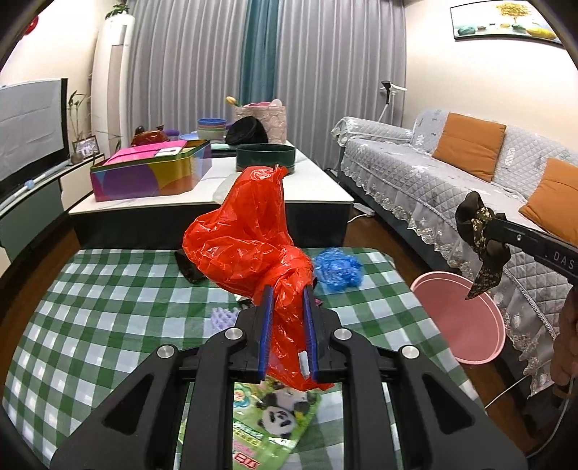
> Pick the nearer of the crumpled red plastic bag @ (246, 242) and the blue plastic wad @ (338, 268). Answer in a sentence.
Between the blue plastic wad @ (338, 268) and the crumpled red plastic bag @ (246, 242), the nearer to the camera turns out to be the crumpled red plastic bag.
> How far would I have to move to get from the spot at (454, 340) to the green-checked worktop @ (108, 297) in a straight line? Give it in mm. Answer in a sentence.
The segment joining the spot at (454, 340) and the green-checked worktop @ (108, 297) has a length of 756 millimetres.
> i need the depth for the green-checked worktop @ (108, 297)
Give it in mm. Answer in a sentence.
The range from the camera to the green-checked worktop @ (108, 297) is 264 millimetres.
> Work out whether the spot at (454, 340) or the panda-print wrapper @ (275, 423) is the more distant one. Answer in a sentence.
In terms of distance to the camera, between the spot at (454, 340) and the panda-print wrapper @ (275, 423) the larger belongs to the spot at (454, 340).
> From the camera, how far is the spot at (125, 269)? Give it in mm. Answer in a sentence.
From the lens, the spot at (125, 269) is about 325 millimetres away.
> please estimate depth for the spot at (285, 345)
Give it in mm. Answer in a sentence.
The spot at (285, 345) sits 113 millimetres from the camera.
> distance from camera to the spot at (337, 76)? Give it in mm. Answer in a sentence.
The spot at (337, 76) lies at roughly 1783 millimetres from the camera.
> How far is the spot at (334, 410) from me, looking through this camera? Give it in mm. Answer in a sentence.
The estimated depth of the spot at (334, 410) from the camera is 174 millimetres.
